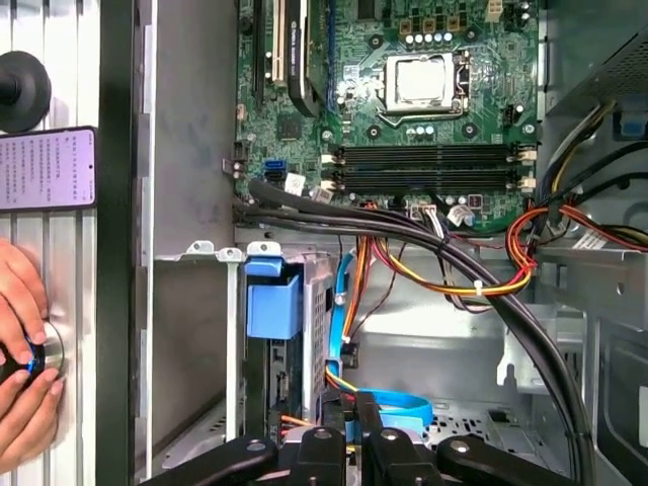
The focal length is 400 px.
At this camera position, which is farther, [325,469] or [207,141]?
[207,141]

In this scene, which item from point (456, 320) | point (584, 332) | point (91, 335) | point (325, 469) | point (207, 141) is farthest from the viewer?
point (91, 335)

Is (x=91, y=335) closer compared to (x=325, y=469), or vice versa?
(x=325, y=469)

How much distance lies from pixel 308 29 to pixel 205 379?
25.9 centimetres

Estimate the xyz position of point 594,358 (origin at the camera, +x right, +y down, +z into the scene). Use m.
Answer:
(0.141, 0.058, 0.206)

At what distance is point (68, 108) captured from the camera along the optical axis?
39.9cm

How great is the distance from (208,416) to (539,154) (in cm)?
31.6

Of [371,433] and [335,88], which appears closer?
[371,433]

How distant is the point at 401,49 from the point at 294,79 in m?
0.109

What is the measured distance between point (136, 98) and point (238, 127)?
15.7 cm

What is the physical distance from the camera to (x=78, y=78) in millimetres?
397

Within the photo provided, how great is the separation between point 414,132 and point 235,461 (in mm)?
282

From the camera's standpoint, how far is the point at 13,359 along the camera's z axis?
365mm

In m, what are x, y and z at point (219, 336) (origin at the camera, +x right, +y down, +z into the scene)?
(-0.087, 0.073, 0.331)

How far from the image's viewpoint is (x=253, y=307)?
7.81 inches

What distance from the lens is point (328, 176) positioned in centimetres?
31.6

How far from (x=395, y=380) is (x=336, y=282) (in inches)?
4.68

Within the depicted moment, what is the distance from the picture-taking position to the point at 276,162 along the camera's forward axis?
0.335m

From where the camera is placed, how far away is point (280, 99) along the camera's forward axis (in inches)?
13.39

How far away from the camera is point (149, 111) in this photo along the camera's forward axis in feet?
0.649

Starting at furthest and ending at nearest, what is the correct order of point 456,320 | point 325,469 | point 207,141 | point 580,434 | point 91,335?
point 91,335 > point 456,320 > point 207,141 > point 580,434 > point 325,469

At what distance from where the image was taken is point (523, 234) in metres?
0.302

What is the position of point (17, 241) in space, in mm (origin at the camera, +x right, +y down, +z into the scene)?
(-319, -7, 412)
